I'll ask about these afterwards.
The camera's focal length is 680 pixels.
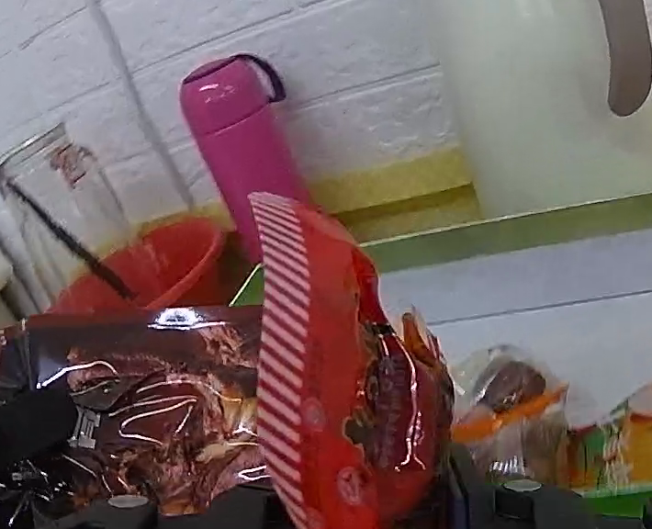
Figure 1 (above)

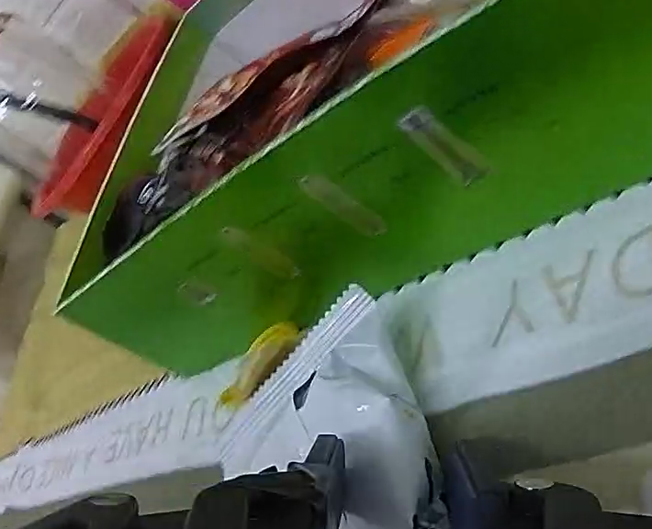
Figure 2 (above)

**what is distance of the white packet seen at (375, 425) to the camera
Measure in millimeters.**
141 millimeters

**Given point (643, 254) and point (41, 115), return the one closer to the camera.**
point (643, 254)

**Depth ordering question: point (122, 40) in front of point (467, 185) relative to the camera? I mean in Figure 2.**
nope

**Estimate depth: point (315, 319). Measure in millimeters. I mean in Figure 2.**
236 millimeters

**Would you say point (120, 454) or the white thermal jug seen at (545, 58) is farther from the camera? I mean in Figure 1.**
the white thermal jug seen at (545, 58)

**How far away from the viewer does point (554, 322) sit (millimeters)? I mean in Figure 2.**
162 millimeters

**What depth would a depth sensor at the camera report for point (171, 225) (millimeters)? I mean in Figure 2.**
202 millimeters

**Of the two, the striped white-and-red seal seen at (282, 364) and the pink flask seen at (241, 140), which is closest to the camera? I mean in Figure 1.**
the striped white-and-red seal

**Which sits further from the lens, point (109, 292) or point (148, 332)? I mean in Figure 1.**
point (109, 292)

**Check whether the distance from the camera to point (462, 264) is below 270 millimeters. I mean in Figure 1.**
nope

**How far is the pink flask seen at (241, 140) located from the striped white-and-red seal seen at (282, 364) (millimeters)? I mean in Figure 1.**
419 millimeters

